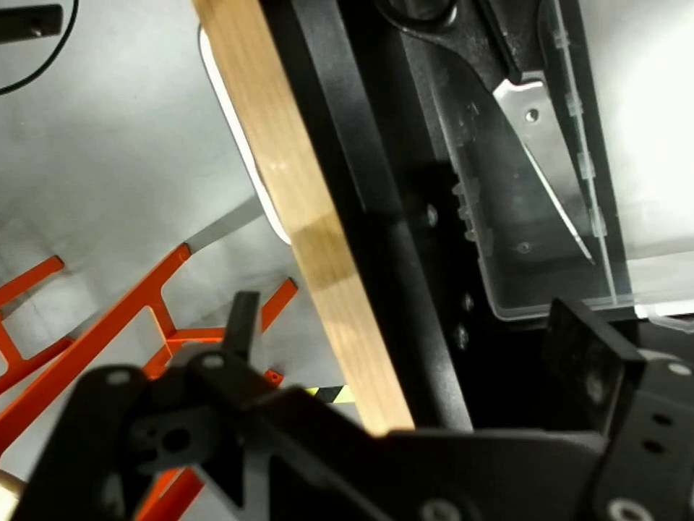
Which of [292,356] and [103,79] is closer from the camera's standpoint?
[103,79]

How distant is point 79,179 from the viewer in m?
1.242

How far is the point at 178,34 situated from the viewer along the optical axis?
1010 millimetres

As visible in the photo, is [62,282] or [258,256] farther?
[62,282]

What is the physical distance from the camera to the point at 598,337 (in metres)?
0.139

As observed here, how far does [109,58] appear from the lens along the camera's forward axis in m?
1.076

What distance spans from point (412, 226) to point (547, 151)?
0.190ft

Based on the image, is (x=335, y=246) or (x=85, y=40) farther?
(x=85, y=40)

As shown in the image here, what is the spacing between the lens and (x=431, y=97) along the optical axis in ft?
0.646

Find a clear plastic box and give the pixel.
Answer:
(522, 279)

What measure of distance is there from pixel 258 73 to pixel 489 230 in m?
0.111

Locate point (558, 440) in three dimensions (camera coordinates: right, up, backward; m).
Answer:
(0.038, -0.033, -0.100)

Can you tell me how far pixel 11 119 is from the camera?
1.222 m

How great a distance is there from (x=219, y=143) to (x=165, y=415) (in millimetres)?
1046

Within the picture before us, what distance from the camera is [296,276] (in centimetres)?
117.6

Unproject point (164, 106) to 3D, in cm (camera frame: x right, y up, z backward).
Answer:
(-38.3, 32.4, -108.7)

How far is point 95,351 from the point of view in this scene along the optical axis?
3.082 feet
